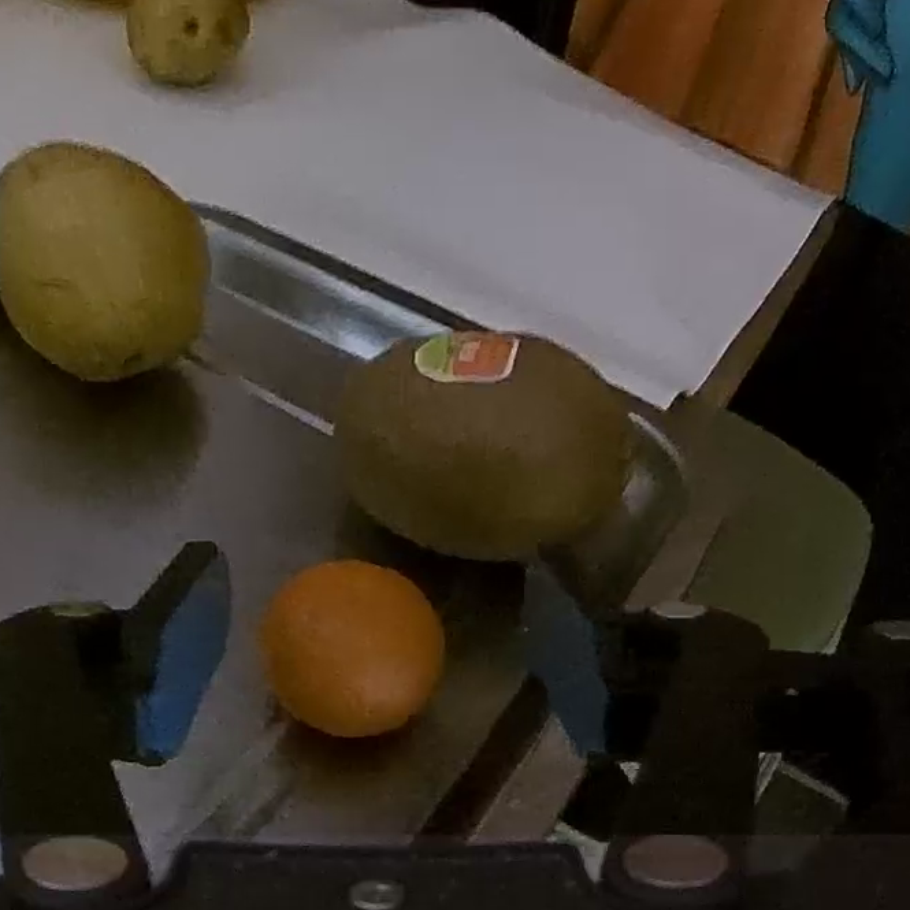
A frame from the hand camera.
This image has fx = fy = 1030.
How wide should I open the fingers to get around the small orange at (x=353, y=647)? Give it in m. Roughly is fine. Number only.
0.03

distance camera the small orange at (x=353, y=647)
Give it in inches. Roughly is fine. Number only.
7

